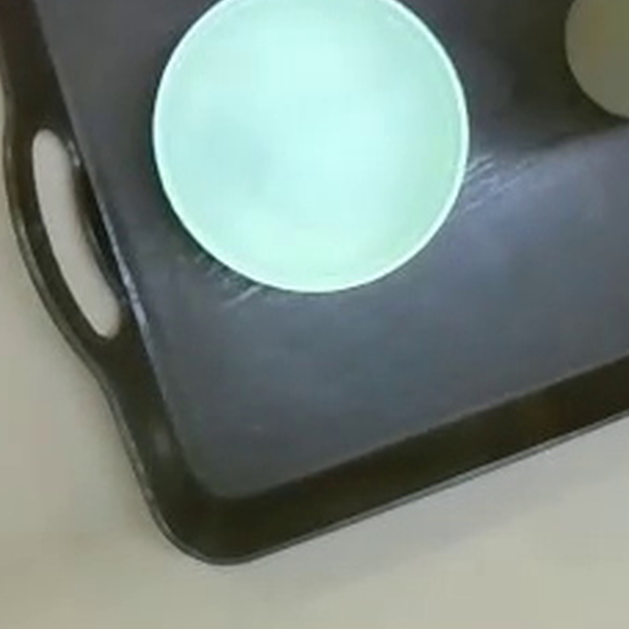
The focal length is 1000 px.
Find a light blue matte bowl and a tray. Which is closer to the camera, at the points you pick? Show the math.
Light blue matte bowl: at (313, 114), depth ~ 38.7 cm
Tray: at (619, 260), depth ~ 45.6 cm
Depths: 38.7 < 45.6
Closer to the camera: light blue matte bowl
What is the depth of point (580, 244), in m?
0.450
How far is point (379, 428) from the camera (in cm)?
43.0
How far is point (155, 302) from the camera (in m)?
0.397
